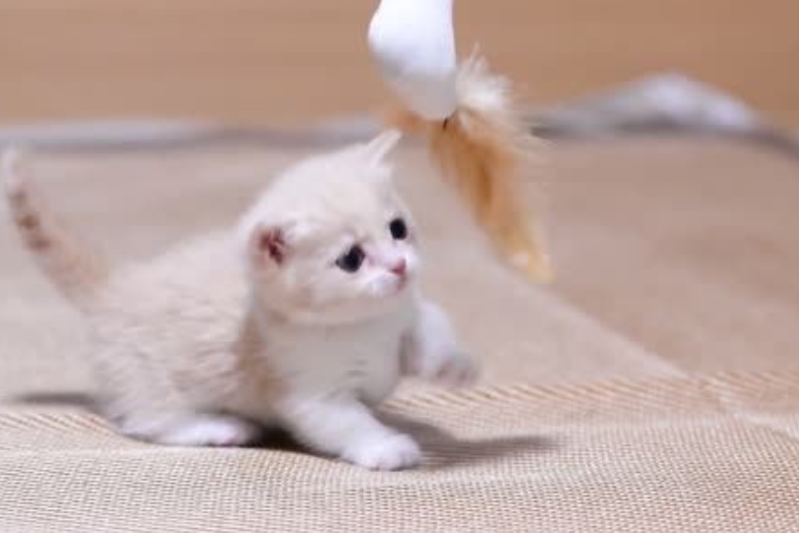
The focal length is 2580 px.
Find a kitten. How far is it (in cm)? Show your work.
Location: (263, 317)
Edges: (46, 273), (447, 320)
Span in the image = √((447 − 46)² + (320 − 273)²) = 404 px
Real span ≈ 14.5 cm
Depth = focal length × real span / span in the image = 2580 × 14.5 / 404 = 92.6 cm
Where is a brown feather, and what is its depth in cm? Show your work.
Location: (487, 163)
Edges: (458, 73), (537, 280)
Span in the image = √((537 − 458)² + (280 − 73)²) = 222 px
Real span ≈ 8.0 cm
Depth = focal length × real span / span in the image = 2580 × 8.0 / 222 = 93.0 cm
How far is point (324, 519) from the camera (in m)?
0.853
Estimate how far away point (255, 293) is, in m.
0.913
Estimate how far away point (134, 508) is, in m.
0.863
